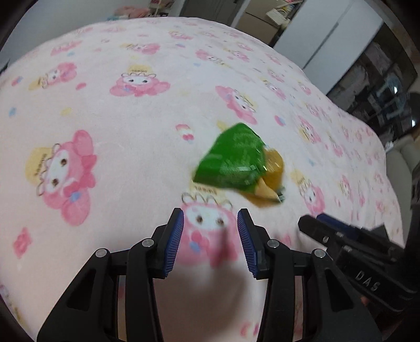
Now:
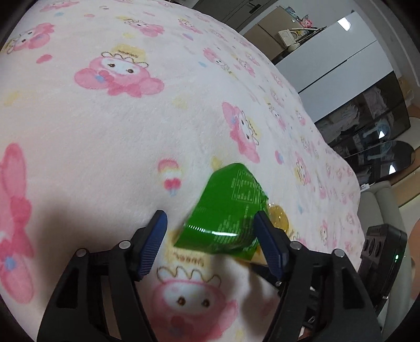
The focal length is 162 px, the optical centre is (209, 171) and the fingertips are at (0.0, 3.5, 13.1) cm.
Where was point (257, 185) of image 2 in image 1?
[254, 135]
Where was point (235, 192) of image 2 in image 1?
[236, 142]
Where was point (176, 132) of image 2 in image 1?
[184, 109]
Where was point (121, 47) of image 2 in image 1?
[132, 67]
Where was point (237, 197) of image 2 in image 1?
[237, 144]
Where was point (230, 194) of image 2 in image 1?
[232, 144]
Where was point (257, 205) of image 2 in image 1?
[254, 149]
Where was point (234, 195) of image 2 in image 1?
[235, 144]
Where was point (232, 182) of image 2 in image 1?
[233, 136]
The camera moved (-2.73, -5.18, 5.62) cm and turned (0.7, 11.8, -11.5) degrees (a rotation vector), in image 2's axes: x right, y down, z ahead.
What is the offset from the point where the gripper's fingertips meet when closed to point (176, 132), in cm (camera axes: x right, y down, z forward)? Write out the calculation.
Same point in image 1: (184, 109)
Lens distortion: too large to triangulate
Estimated depth ≈ 13.0 cm
Right of the camera = (x − centre x) × depth ÷ focal length = (176 − 209) × 13.0 ÷ 162 = -2.6 cm
Down from the camera = (y − centre y) × depth ÷ focal length = (132 − 171) × 13.0 ÷ 162 = -3.1 cm
From the fingertips = (right, down, depth) − fingertips = (-2.6, -3.1, 13.0) − (0.0, 3.5, 13.1) = (-2.6, -6.6, -0.1) cm
Would the fingertips close on that exact spot? no
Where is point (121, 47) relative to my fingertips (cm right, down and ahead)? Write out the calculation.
Same point in image 1: (132, 67)
Lens distortion: too large to triangulate
Estimated depth ≈ 12.0 cm
Right of the camera ≈ -9.8 cm
Down from the camera ≈ -13.9 cm
From the fingertips = (right, down, depth) − fingertips = (-9.8, -13.9, 12.0) − (0.0, 3.5, 13.1) = (-9.8, -17.4, -1.1) cm
Would the fingertips close on that exact spot? no
